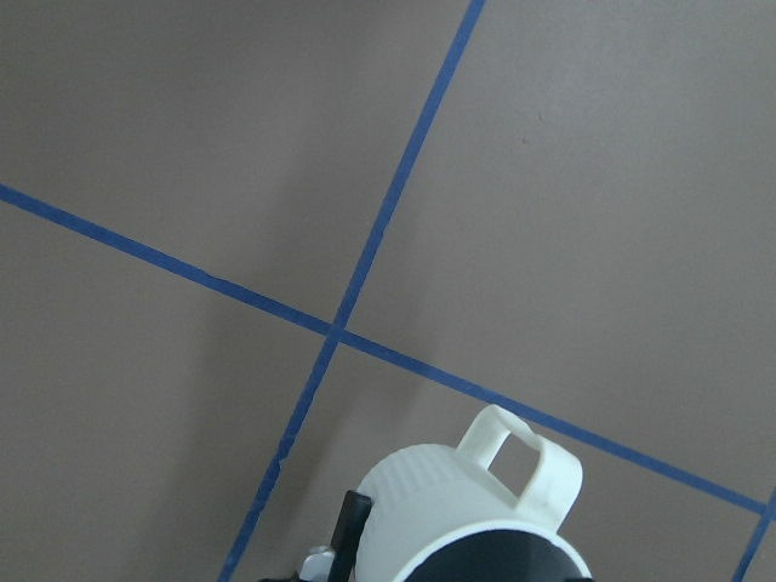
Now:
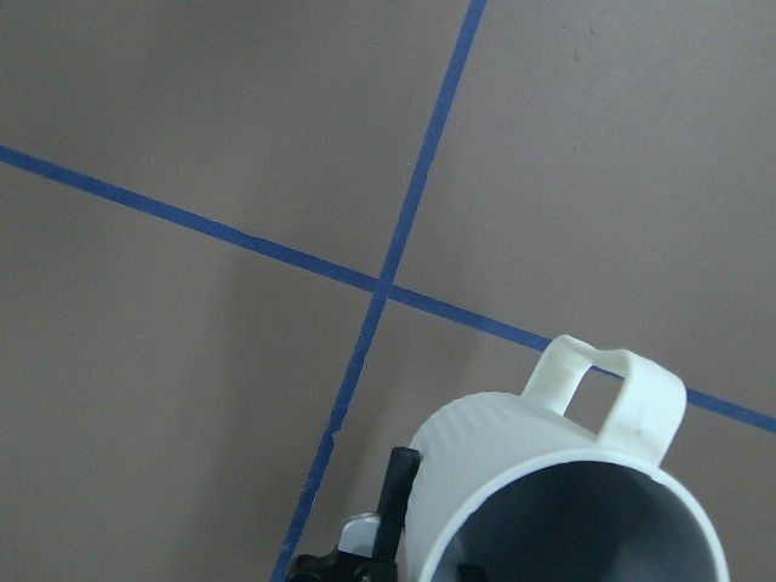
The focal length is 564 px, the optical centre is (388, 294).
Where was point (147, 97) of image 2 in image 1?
[126, 140]
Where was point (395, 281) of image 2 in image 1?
[347, 328]
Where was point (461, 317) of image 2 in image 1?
[404, 363]
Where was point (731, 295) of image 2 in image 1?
[639, 358]
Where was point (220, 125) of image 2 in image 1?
[195, 172]
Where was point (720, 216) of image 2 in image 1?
[636, 289]
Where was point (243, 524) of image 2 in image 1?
[191, 538]
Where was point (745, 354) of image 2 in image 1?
[646, 410]
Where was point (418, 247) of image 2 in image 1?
[371, 299]
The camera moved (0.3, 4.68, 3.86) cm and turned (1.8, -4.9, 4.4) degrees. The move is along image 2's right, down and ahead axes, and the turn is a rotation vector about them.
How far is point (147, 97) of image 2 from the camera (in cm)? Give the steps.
Same point in image 1: (126, 140)
Lens distortion: small
With the camera's turn undone = (126, 140) rotated by (-1.8, 4.9, -4.4) degrees = (174, 182)
Shift in y = 182 − 97 = 85 px
Pixels from centre = 182 − 294 = -112 px
Depth = (focal length × move down − pixels from centre × move ahead) / shift = (564 × 4.68 − (-112) × 3.86) / 85 = (2639.52 − (-432.32)) / 85 = 3071.84 / 85 = 36.1 cm
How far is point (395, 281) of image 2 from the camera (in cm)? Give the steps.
Same point in image 1: (347, 328)
Lens distortion: small
With the camera's turn undone = (347, 328) rotated by (-1.8, 4.9, -4.4) degrees = (399, 347)
Shift in y = 347 − 281 = 66 px
Pixels from centre = 347 − 294 = 53 px
Depth = (focal length × move down − pixels from centre × move ahead) / shift = (564 × 4.68 − 53 × 3.86) / 66 = (2639.52 − 204.58) / 66 = 2434.94 / 66 = 36.9 cm
